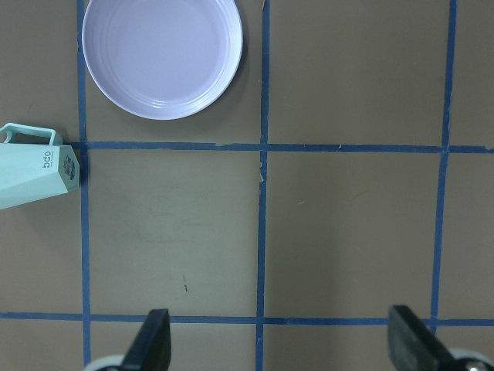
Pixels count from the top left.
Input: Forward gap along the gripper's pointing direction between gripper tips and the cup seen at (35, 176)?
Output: 262 mm.
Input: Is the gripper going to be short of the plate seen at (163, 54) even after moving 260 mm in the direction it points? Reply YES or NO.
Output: YES.
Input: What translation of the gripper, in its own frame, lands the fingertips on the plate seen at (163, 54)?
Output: Left by 127 mm, up by 194 mm, forward by 328 mm.
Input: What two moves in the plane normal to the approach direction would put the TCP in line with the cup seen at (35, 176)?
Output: Left by 265 mm, up by 40 mm.
